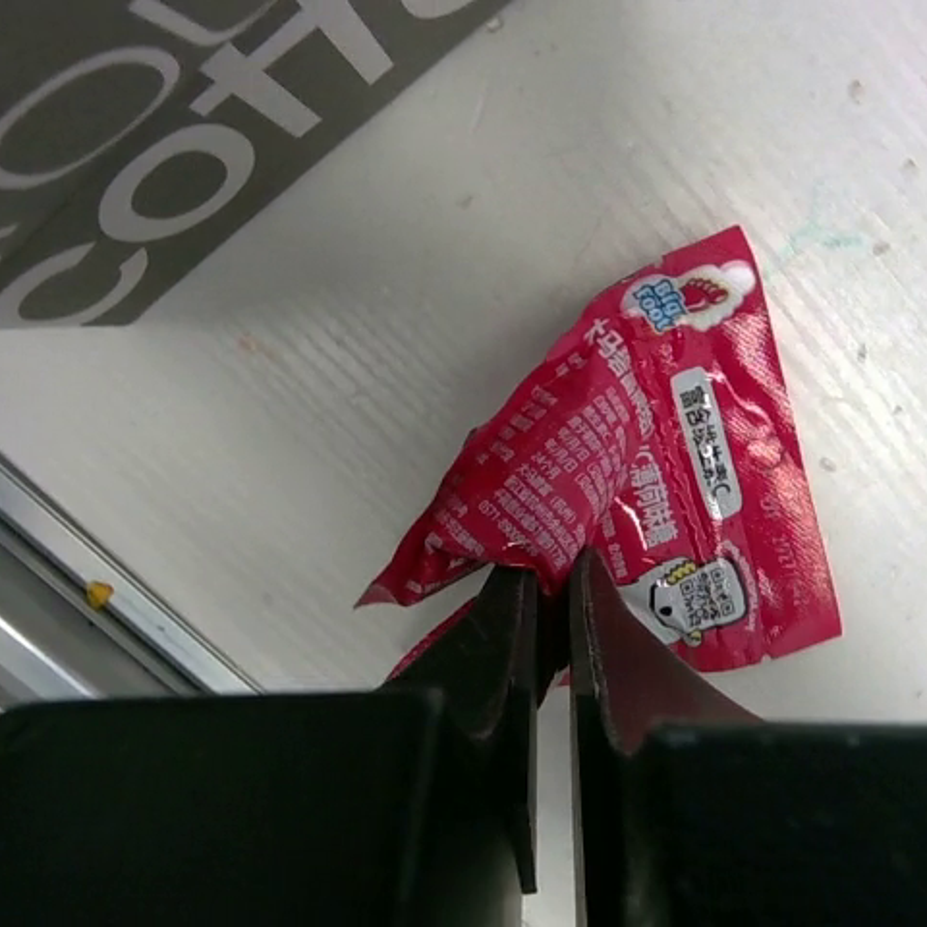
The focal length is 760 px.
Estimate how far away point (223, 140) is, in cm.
11.4
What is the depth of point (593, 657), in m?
0.090
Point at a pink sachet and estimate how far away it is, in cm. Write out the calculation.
Position in the image: (674, 481)
Edge pixels: (413, 525), (796, 433)
Span in pixels = sqrt((796 - 413)**2 + (525 - 433)**2) = 394 px
Real span ~ 7.4 cm
Depth = focal length * real span / span in pixels = 760 * 7.4 / 394 = 14.3 cm
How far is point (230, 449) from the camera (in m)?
0.156
